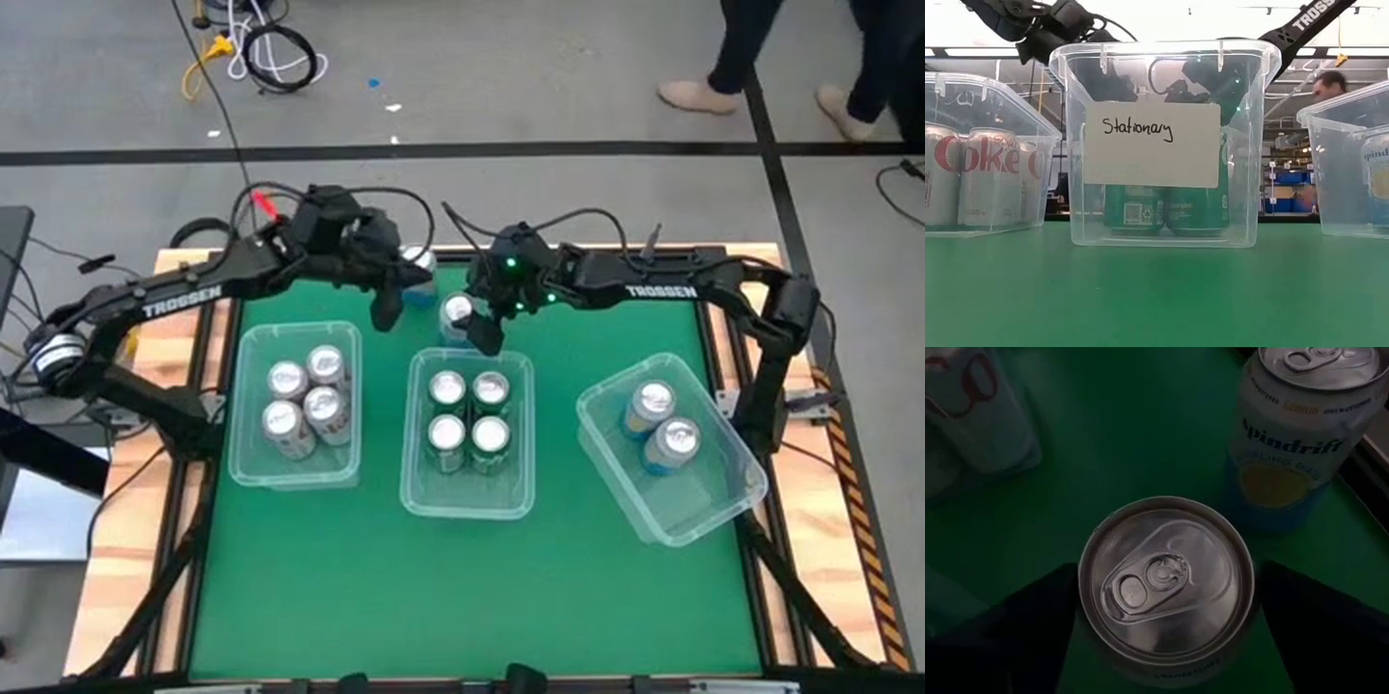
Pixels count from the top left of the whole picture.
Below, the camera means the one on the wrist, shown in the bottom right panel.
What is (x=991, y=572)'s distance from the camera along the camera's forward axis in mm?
235

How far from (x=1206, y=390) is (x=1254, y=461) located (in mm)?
161

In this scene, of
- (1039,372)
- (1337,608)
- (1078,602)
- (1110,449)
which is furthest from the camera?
(1039,372)

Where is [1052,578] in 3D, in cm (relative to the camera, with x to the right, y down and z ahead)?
(-3.0, 1.7, 8.9)

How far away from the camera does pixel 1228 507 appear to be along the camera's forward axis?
240 millimetres

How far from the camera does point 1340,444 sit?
0.498ft

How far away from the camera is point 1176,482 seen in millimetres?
262

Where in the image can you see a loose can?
[1165,583]

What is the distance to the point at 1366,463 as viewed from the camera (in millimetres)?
249

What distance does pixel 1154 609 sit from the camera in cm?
10.4

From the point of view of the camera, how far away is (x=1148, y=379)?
1.058ft

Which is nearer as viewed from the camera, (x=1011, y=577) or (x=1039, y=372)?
(x=1011, y=577)

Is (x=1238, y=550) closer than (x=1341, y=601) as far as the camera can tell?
No

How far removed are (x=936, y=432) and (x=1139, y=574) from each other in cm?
21.7

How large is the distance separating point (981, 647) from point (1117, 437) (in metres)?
0.26

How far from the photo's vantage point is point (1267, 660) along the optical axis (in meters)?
0.20

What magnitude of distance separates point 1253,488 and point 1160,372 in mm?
193

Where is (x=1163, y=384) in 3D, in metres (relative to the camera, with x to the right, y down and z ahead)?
(0.007, -0.135, 0.317)

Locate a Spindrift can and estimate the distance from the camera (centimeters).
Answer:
(1303, 428), 14.6 centimeters
